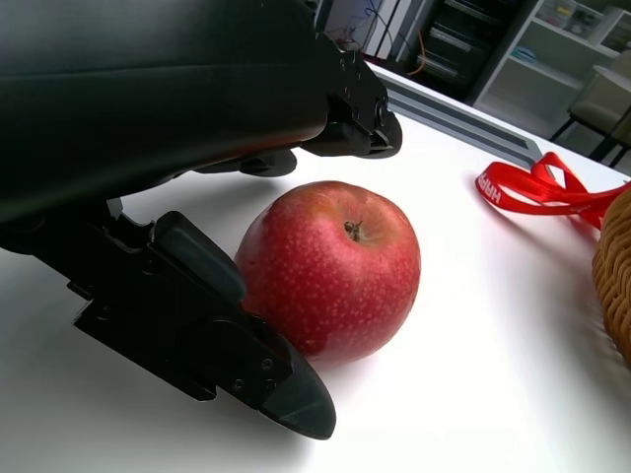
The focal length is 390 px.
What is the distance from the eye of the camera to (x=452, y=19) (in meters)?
2.837

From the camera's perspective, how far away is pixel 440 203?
0.903 feet

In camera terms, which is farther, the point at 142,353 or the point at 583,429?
the point at 583,429

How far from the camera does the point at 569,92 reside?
9.917 ft

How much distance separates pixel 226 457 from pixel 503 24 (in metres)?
3.463

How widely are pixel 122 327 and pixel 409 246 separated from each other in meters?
0.088

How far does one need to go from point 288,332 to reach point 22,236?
71 mm

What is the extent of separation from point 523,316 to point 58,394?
0.209 meters

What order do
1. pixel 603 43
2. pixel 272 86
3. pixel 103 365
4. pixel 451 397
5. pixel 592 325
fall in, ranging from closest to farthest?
pixel 272 86 < pixel 103 365 < pixel 451 397 < pixel 592 325 < pixel 603 43

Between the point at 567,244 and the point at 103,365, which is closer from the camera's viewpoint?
the point at 103,365

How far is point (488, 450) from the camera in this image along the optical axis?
5.67 inches

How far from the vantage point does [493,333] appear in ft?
0.630

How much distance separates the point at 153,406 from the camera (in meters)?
0.119

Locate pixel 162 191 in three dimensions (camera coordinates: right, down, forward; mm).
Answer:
(-78, -22, 190)

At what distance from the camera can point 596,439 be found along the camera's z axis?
16.4 centimetres

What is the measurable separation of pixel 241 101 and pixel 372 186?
7.97 inches

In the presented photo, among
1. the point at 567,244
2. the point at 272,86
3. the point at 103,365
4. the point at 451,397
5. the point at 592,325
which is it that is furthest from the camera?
the point at 567,244

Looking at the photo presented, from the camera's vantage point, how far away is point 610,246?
0.658 feet

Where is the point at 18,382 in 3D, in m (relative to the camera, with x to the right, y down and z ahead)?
(-0.088, 0.043, 0.113)

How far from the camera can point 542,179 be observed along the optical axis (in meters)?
0.331

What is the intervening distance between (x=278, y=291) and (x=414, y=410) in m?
0.075

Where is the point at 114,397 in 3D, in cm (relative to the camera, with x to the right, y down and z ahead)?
(-6.3, 4.9, 11.8)

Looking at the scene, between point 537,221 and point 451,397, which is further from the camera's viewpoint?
point 537,221
